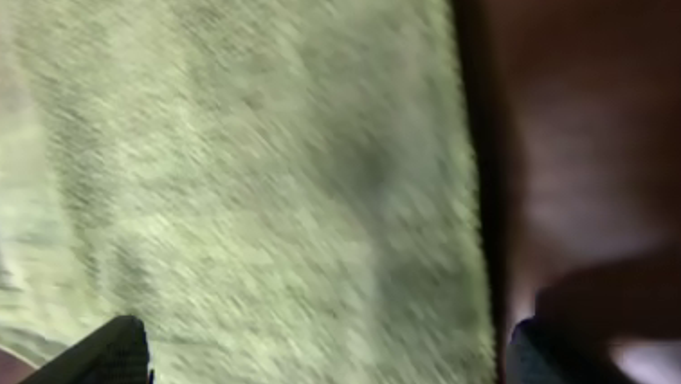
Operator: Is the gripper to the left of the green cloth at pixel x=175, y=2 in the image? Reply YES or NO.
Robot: NO
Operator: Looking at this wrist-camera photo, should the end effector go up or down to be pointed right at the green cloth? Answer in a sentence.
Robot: Seen from the hand camera, aiming at the green cloth calls for a shift up.
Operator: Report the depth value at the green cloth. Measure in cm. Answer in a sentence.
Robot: Seen from the camera, the green cloth lies at a depth of 13.1cm.
